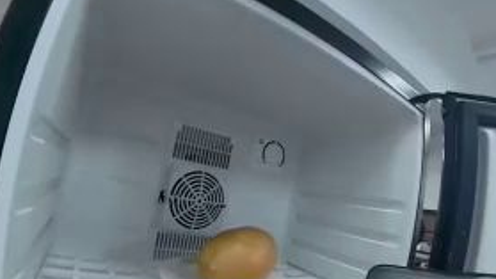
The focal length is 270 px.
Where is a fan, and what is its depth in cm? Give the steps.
Location: (196, 194)
Endpoints: (170, 213), (222, 186)
Size in the image = sqrt((222 - 170)^2 + (213 - 186)^2) = 59 px
Actual size: about 8.5 cm
Distance from the camera = focal length * actual size / size in the image = 270 * 8.5 / 59 = 38.9 cm
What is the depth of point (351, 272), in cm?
31.7
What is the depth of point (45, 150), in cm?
16.8
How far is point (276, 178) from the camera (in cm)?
43.9
